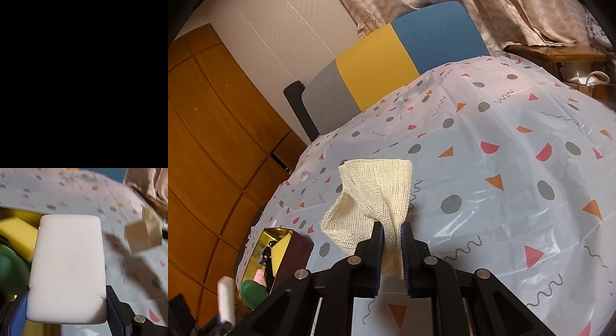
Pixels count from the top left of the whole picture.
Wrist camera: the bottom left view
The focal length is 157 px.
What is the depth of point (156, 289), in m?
0.34
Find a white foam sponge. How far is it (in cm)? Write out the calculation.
Pixel: (68, 267)
Opposite edges: (31, 268), (105, 270)
Size in pixels = sqrt((105 - 31)^2 + (270 - 268)^2) = 74 px
Actual size: about 5.7 cm
Distance from the camera = focal length * actual size / size in pixels = 157 * 5.7 / 74 = 12.1 cm
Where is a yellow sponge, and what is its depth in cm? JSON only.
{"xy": [16, 232], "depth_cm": 27.3}
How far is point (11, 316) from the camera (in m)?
0.08
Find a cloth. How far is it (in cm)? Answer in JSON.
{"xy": [143, 234], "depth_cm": 35.4}
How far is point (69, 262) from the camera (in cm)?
12.0
